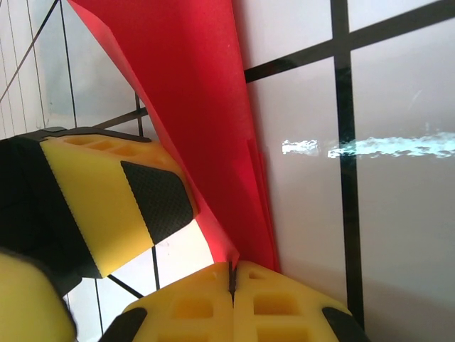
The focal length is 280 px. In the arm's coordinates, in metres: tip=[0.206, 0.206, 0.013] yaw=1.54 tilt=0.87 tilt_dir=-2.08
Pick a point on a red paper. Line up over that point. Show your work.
Red paper: at (192, 92)
Going straight down, the gripper lands at: (243, 273)
Offset right in the picture ≈ -0.010 m
Offset up in the picture ≈ 0.061 m
Picture right, in the arm's axes = (cos(yaw), sin(yaw)) = (cos(1.54), sin(1.54)) = (0.031, 1.000)
Picture up, in the arm's axes = (-sin(yaw), cos(yaw)) = (-1.000, 0.031)
Move = offset right × picture right + offset up × picture up = -0.010 × (0.031, 1.000) + 0.061 × (-1.000, 0.031) = (-0.061, -0.008) m
New position = tip + move = (0.206, 0.206) + (-0.061, -0.008) = (0.145, 0.198) m
Length of the move = √((-0.061)² + (-0.008)²) = 0.062 m
Lined up before the move (within 0.02 m)? 0.062 ≥ 0.02, so no
